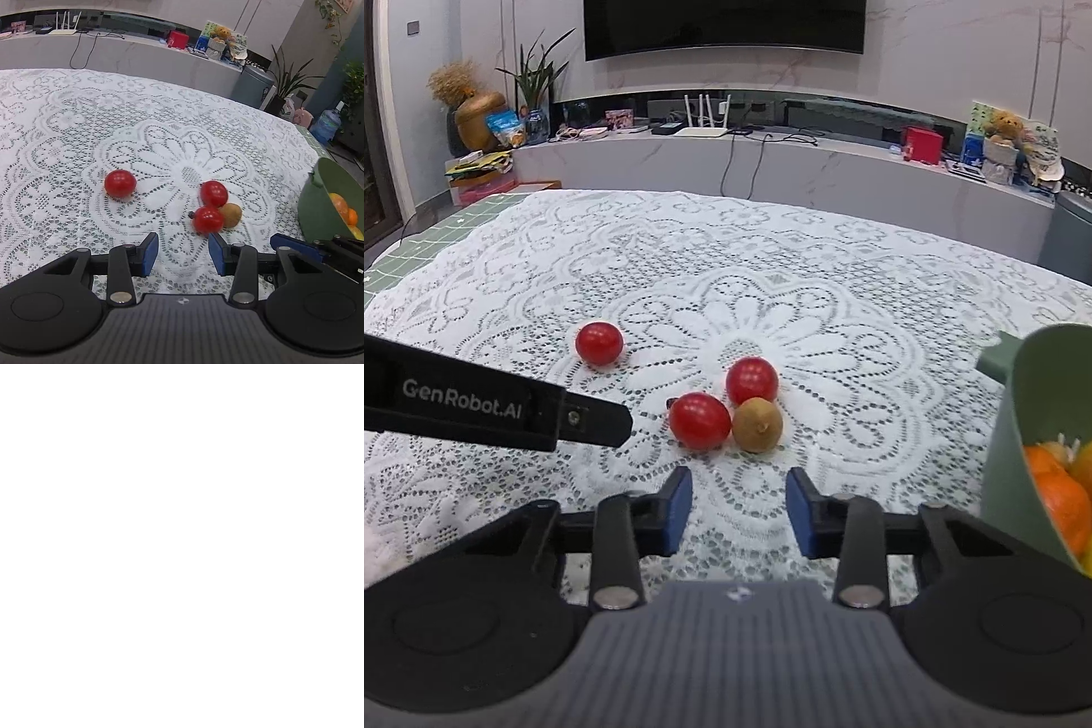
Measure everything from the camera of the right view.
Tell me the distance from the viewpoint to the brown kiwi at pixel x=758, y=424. 21 centimeters.
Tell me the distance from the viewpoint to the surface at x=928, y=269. 39 centimeters.
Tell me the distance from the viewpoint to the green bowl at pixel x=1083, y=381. 18 centimeters.
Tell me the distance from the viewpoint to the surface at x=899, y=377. 26 centimeters.
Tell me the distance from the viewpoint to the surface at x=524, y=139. 174 centimeters.
